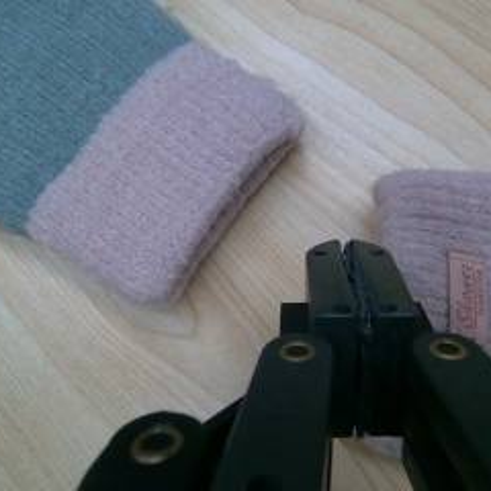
(1) Report the longest visible dimension of the pink cloth located at (136, 209).
A. 0.216 meters
B. 0.130 meters
C. 0.361 meters
D. 0.078 meters
Solution: D. 0.078 meters
(2) Does the width of the pink cloth located at (136, 209) exceed 0.08 meters?
A. No
B. Yes
Solution: A. No
(3) What's the depth to the pink cloth located at (136, 209)?
A. 0.064 meters
B. 0.128 meters
Solution: B. 0.128 meters
